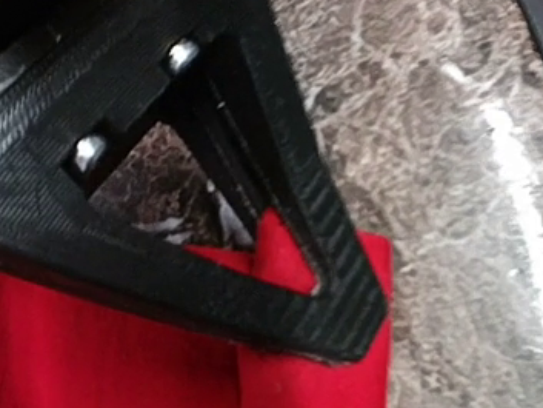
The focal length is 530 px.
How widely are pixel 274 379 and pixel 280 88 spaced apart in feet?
0.180

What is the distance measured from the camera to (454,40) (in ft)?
0.471

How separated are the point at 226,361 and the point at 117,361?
0.105 feet

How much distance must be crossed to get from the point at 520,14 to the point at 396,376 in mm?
112

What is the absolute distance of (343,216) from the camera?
0.322 feet

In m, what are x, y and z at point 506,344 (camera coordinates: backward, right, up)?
(-0.115, 0.056, -0.034)

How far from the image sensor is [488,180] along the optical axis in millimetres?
128

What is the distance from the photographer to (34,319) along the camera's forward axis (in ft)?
0.477

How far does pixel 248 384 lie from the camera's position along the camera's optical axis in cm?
10.2

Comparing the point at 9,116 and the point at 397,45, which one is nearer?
the point at 9,116

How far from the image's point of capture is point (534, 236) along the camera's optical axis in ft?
0.397

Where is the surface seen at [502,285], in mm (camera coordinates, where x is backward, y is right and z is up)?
(-120, 56, -20)

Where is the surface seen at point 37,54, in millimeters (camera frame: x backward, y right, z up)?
(-66, -32, 20)

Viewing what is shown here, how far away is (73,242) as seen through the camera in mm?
69

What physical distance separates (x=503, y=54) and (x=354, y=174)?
0.187ft

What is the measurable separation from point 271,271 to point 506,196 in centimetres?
6.7

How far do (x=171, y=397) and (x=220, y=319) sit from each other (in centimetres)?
5.6

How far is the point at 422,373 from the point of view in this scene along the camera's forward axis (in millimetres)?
118

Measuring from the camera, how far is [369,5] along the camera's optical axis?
0.508 feet

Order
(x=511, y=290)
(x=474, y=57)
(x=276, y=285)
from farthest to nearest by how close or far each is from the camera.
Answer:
(x=474, y=57) > (x=511, y=290) > (x=276, y=285)

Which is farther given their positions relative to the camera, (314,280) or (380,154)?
(380,154)

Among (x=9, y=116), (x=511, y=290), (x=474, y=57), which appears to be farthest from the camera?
(x=474, y=57)

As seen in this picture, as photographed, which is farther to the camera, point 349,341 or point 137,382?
point 137,382
